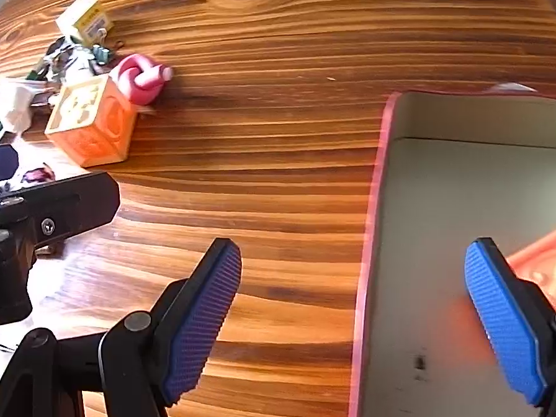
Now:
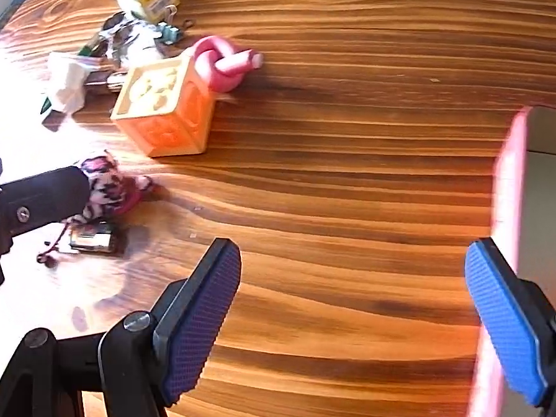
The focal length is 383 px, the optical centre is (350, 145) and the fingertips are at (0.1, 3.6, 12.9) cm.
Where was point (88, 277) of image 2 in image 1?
[34, 277]
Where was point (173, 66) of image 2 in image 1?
[96, 83]
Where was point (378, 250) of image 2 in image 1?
[271, 240]
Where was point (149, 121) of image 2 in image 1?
[76, 134]
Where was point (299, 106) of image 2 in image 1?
[207, 112]
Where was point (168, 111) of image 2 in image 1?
[88, 124]
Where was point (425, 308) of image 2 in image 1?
[315, 293]
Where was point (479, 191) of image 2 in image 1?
[369, 180]
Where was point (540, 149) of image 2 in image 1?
[419, 135]
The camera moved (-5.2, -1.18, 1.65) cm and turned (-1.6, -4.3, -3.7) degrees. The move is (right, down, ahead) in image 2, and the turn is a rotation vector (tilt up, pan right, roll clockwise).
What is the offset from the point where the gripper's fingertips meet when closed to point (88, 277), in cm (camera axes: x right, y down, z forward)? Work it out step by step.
Same point in image 1: (34, 277)
Lens distortion: too large to triangulate
Estimated depth ~ 21.9 cm
Right of the camera ~ -19.2 cm
Down from the camera ~ 9.6 cm
Offset = (right, down, depth) - fingertips = (-19.2, 9.6, 21.9) - (0.1, 3.6, 12.9) = (-19.3, 6.0, 9.0) cm
Would the fingertips close on that exact spot? no
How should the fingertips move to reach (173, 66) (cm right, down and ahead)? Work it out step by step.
Same point in image 1: (96, 83)
Lens distortion: too large to triangulate
Estimated depth ~ 25.0 cm
Right of the camera ~ -12.8 cm
Down from the camera ~ -5.7 cm
Offset = (right, down, depth) - fingertips = (-12.8, -5.7, 25.0) - (0.1, 3.6, 12.9) = (-12.9, -9.3, 12.1) cm
Would the fingertips close on that exact spot? no
